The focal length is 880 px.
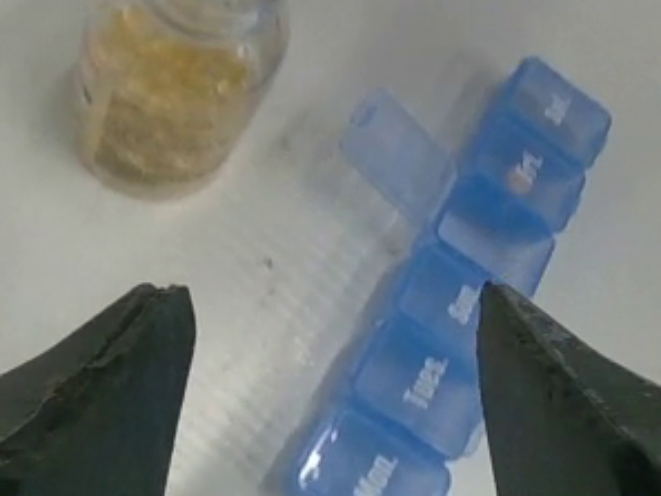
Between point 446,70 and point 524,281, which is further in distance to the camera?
point 446,70

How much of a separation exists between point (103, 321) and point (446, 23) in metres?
0.237

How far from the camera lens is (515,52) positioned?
332mm

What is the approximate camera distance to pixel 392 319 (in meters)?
0.255

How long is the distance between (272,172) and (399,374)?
7.8 cm

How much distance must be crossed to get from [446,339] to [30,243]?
0.401ft

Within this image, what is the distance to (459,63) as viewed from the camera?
32.1cm

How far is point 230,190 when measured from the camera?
0.896 feet

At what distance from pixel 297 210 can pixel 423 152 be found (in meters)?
0.044

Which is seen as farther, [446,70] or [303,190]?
[446,70]

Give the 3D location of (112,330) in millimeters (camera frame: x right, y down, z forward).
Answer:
(-29, 11, 117)

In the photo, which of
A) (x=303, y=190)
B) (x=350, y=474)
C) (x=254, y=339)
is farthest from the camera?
(x=303, y=190)

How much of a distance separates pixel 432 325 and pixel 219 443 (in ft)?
0.229

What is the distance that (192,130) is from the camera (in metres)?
0.221

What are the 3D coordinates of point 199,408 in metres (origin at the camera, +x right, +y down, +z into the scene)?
(-0.037, 0.045, 0.249)

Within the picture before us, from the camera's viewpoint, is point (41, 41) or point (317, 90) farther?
point (317, 90)

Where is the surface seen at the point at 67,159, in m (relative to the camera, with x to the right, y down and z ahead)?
(-0.078, -0.027, 0.258)

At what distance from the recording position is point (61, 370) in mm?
101

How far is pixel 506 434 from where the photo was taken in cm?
12.2

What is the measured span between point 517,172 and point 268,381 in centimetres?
10.6

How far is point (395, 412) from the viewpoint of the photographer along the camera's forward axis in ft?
0.797

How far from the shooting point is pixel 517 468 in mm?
116

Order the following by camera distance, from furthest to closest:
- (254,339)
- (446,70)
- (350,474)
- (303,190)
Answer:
(446,70)
(303,190)
(254,339)
(350,474)
